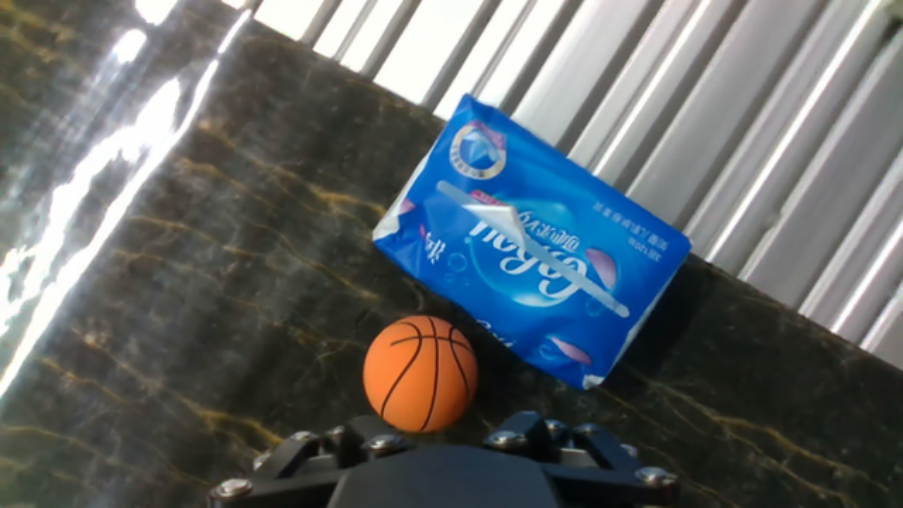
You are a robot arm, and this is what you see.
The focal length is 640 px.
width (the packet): 0.09m
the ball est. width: 0.06m
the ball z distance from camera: 0.31m
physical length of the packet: 0.14m
